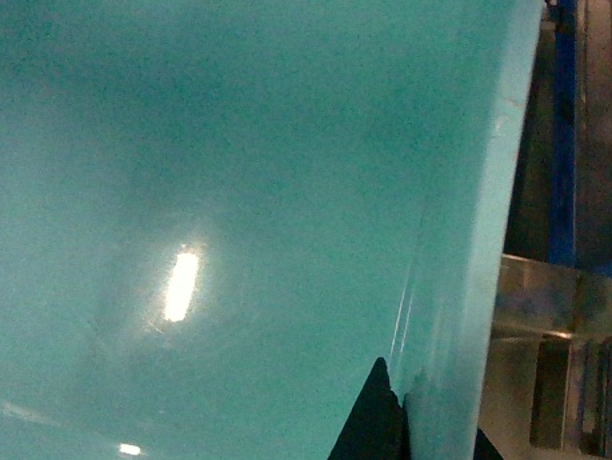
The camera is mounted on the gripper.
The distance between the camera and the spot at pixel (131, 422) comes out to 15.8 cm.
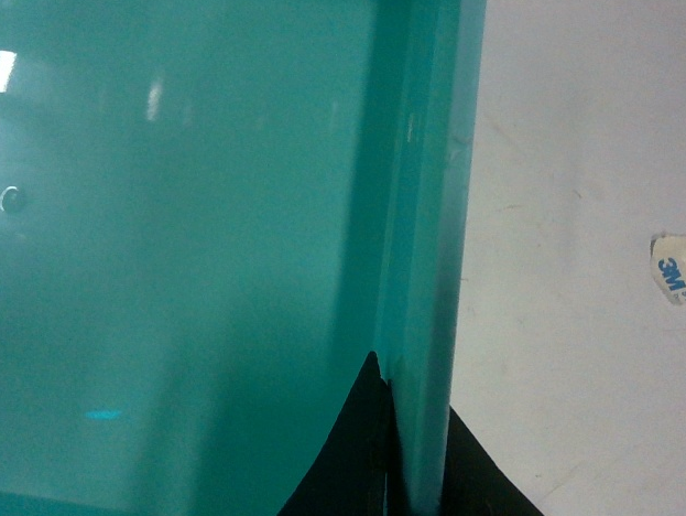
The distance between the camera and the spot at pixel (547, 425) comes out to 16.5 cm.
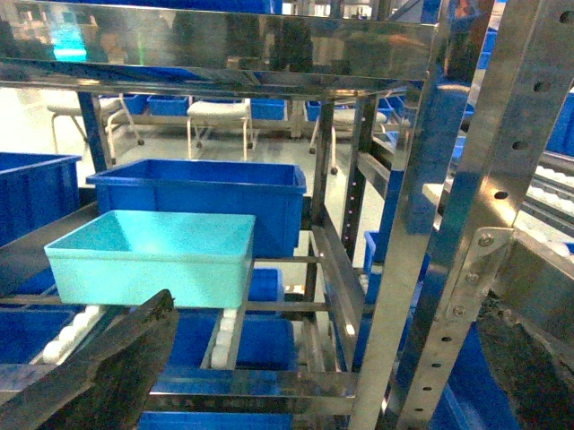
The distance between the camera and the spot at pixel (94, 283) comes out to 58.4 cm.
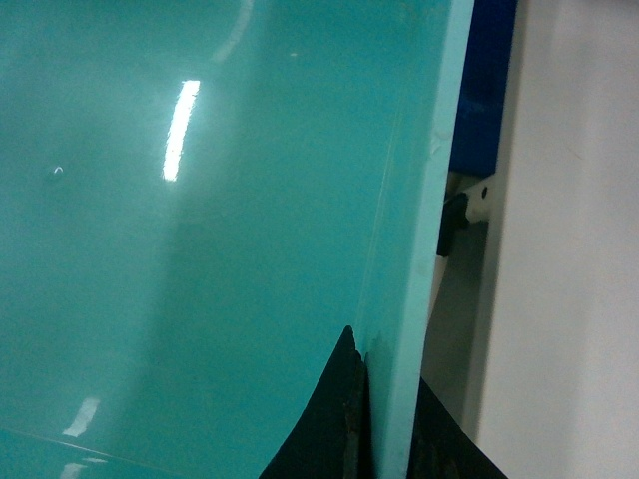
The distance between the camera and the spot at pixel (545, 55) comes out to 26.6 cm.
